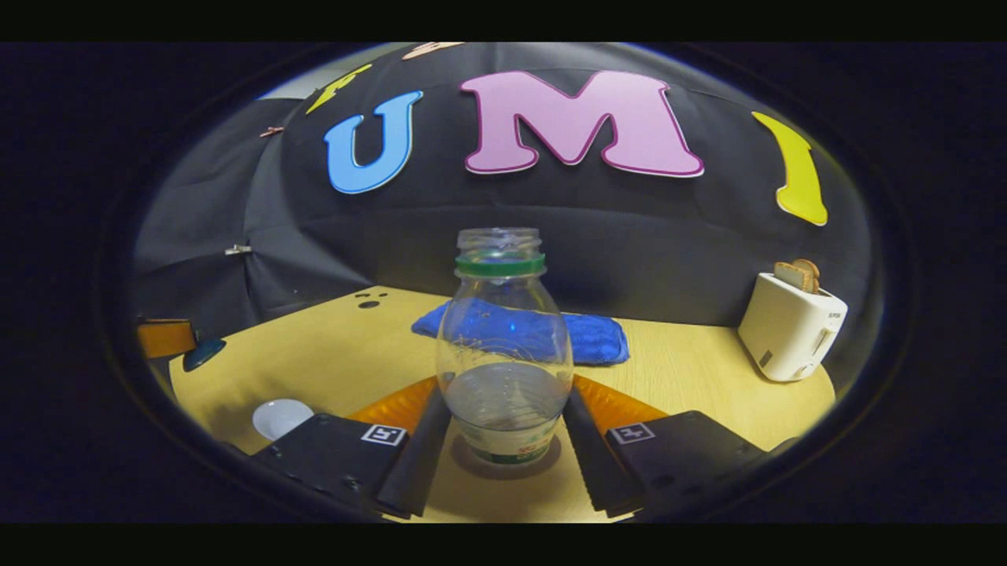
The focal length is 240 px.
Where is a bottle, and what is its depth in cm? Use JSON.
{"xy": [505, 356], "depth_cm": 9.5}
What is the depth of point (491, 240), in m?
0.09
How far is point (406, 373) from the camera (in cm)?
26.9
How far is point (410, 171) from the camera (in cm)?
39.5
